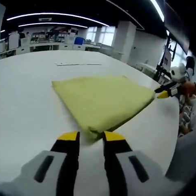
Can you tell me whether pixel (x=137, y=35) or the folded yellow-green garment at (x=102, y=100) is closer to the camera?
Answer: The folded yellow-green garment at (x=102, y=100) is closer.
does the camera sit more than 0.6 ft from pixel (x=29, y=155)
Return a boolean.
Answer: False
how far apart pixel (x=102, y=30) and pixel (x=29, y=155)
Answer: I get 23.6 ft.
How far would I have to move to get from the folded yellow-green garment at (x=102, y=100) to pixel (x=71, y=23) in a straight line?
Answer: It's about 24.1 ft.
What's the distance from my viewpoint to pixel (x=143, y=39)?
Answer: About 12.1 ft.
